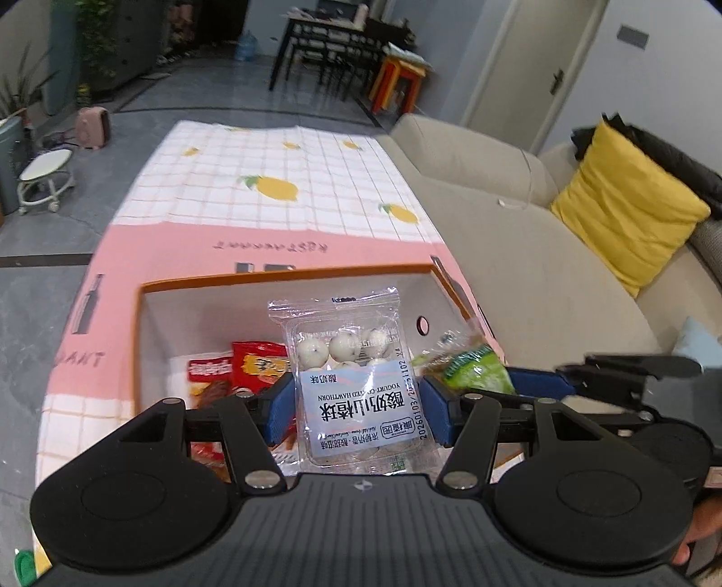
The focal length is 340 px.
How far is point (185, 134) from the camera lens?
0.674 meters

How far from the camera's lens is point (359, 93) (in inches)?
119.31

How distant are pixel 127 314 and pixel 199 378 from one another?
0.435ft

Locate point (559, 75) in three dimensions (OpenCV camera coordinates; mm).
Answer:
(1627, -1894, 1975)

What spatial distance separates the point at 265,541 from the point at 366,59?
360.5 centimetres

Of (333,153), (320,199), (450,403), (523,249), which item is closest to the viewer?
(450,403)

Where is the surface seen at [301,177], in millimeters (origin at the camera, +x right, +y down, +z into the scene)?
(-126, -254, 642)

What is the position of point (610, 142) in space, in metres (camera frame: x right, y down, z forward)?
(0.741, -0.483, 0.726)

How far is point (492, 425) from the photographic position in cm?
8.4

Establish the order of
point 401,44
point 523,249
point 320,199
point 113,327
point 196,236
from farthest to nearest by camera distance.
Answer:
point 401,44
point 523,249
point 320,199
point 196,236
point 113,327

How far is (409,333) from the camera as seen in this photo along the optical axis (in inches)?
16.30

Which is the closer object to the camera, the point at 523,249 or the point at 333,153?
the point at 523,249

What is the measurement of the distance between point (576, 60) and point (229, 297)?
10.402 feet

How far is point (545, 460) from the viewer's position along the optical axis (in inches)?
2.40

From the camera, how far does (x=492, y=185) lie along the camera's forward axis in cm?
93.3

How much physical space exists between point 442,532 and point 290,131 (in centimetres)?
94.3

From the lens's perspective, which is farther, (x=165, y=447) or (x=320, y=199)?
(x=320, y=199)

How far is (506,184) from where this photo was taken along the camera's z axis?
0.954 metres

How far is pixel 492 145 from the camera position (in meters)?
1.000

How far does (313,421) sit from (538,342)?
0.491 m

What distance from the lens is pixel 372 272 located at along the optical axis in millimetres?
328

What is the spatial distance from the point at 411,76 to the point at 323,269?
251.9cm

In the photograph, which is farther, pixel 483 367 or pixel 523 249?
pixel 523 249
